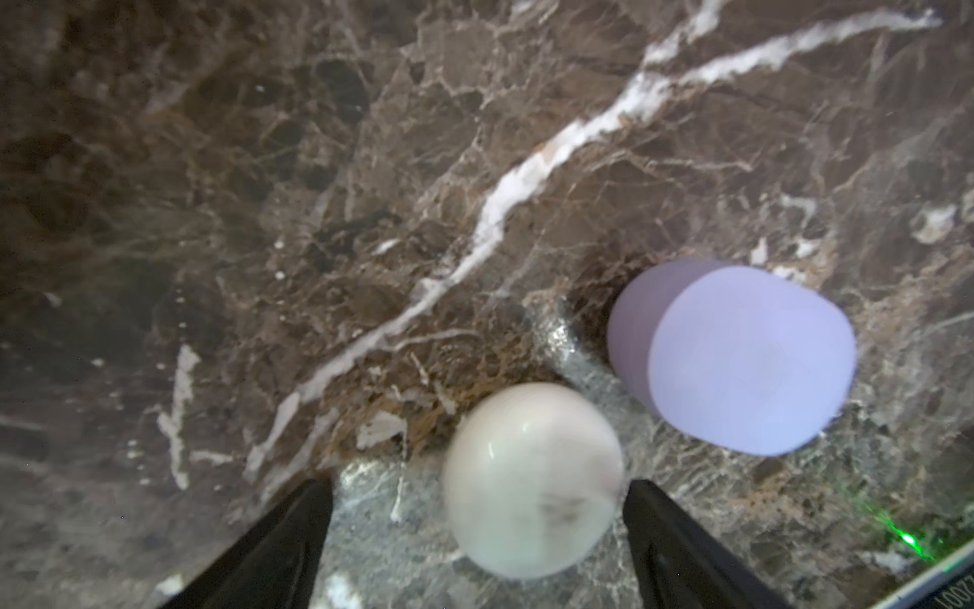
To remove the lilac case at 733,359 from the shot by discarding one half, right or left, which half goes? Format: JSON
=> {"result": "right"}
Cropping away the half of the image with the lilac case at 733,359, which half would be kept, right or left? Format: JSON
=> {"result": "left"}
